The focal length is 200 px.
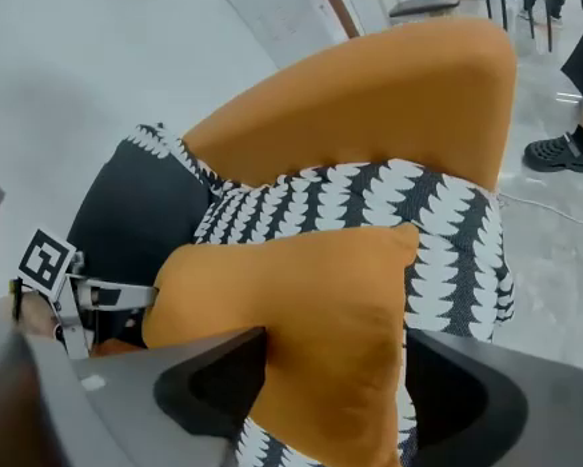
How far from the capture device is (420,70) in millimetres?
116

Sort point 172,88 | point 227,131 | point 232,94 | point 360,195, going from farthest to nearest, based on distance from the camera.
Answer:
point 232,94 > point 172,88 > point 227,131 > point 360,195

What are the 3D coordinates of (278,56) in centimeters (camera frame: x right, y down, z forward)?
(-8.5, -67.9, 64.9)

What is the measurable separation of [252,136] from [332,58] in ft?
0.535

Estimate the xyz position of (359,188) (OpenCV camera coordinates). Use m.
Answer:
(0.079, -0.054, 0.226)

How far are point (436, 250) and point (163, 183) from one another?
1.712ft

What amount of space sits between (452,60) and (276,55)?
0.803m

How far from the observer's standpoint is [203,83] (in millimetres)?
531

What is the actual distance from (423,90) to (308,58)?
14.7 cm

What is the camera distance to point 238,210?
0.404m

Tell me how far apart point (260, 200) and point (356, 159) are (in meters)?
0.190

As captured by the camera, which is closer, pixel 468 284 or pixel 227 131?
pixel 468 284

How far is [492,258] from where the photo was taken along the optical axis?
0.139 m

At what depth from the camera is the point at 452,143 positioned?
0.485 feet

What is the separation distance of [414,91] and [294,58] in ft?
2.423

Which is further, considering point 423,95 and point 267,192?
point 267,192

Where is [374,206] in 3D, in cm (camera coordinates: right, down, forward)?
(9.2, -3.1, 21.2)

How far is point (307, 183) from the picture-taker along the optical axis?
0.936ft

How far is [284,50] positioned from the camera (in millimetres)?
612

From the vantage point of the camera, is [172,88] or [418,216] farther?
[172,88]

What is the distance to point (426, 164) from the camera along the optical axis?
186 millimetres

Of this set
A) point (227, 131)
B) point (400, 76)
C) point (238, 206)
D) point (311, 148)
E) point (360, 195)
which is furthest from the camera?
point (238, 206)

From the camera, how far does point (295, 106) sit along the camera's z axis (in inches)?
8.42
